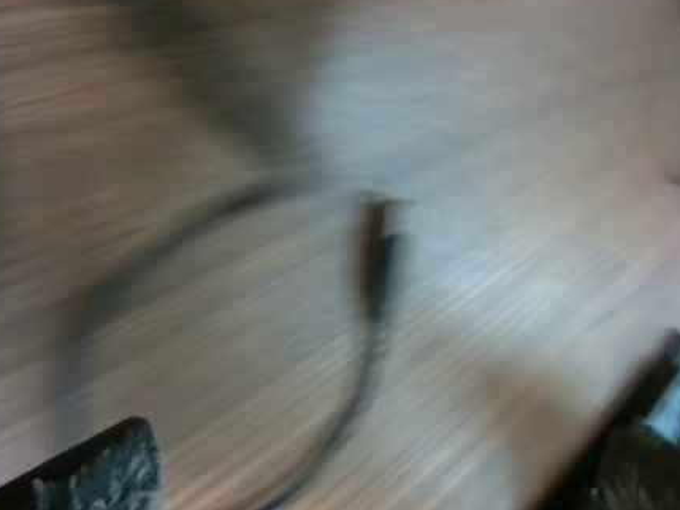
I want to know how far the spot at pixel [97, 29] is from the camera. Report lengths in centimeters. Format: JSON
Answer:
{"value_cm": 12.7}
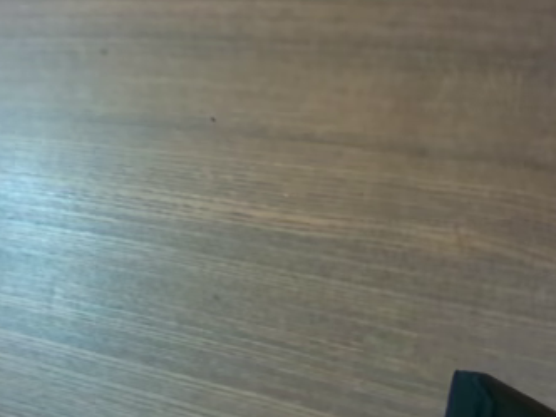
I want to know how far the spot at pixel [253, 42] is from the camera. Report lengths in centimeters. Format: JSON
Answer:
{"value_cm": 32.4}
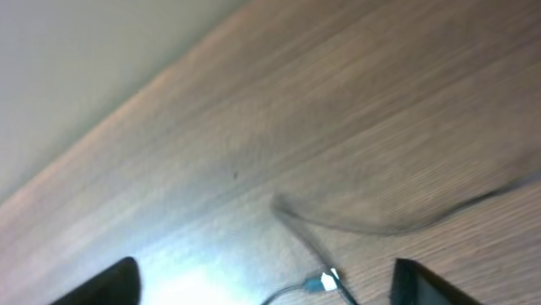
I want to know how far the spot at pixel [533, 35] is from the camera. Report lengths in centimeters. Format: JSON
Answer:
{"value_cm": 28.9}
